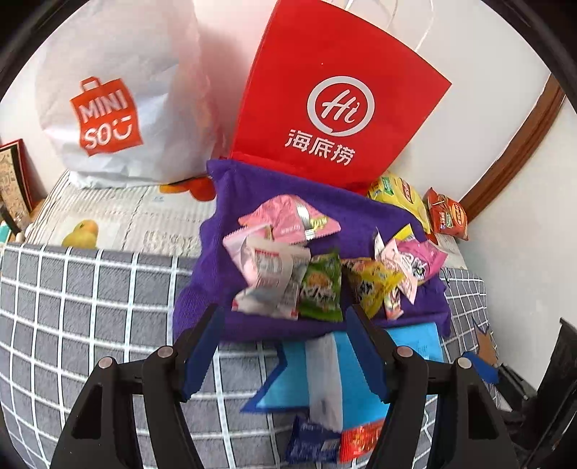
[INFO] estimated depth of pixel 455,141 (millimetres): 362
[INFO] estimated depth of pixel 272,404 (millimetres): 168
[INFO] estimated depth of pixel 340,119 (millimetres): 234
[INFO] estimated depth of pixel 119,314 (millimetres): 160
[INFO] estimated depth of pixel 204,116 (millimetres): 219
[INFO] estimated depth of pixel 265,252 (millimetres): 188
